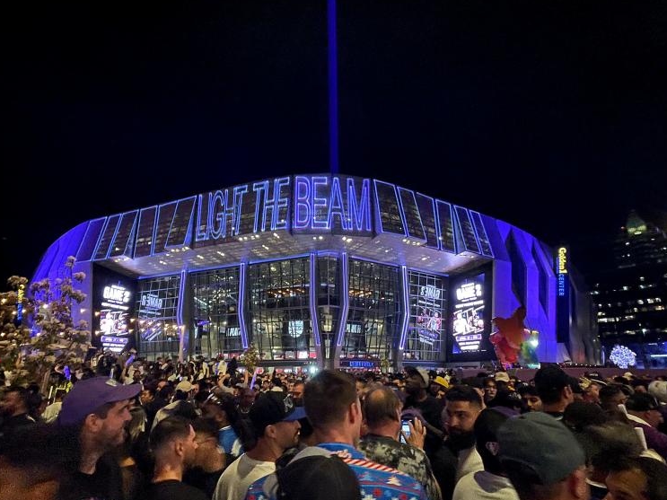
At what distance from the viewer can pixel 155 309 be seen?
196 feet

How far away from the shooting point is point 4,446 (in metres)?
1.86

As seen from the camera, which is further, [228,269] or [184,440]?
[228,269]

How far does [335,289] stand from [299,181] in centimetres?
1315

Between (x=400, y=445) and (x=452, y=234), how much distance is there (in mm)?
50202

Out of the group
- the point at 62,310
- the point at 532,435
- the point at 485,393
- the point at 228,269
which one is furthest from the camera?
the point at 228,269

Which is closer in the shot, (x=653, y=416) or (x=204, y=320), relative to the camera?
(x=653, y=416)

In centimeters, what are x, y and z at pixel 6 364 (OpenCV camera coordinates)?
(-750, 264, 1017)

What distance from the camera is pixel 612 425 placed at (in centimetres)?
307

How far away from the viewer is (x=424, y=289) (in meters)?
60.4

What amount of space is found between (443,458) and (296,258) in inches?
1979

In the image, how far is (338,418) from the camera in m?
2.24

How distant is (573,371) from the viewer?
104ft

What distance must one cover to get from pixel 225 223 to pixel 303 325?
15.1 meters

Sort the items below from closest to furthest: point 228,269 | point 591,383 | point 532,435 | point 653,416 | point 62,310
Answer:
point 532,435
point 653,416
point 591,383
point 62,310
point 228,269

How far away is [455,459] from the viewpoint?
4245 mm

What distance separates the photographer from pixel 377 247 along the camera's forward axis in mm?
50421

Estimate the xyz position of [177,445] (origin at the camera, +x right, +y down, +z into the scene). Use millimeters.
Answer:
(-924, 1155, 2682)

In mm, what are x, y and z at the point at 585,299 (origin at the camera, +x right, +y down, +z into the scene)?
(37712, 7413, 71964)

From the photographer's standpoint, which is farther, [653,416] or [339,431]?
[653,416]

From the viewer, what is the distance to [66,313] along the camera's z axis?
13.3 meters

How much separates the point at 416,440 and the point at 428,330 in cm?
5677

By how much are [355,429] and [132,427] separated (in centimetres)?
369
